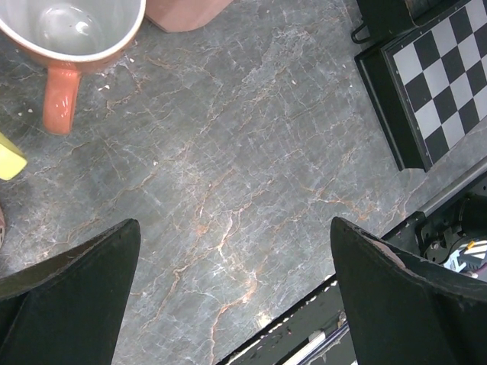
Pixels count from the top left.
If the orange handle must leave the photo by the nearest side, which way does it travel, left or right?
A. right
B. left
B. left
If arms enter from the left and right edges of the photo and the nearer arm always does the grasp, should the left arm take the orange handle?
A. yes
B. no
A. yes
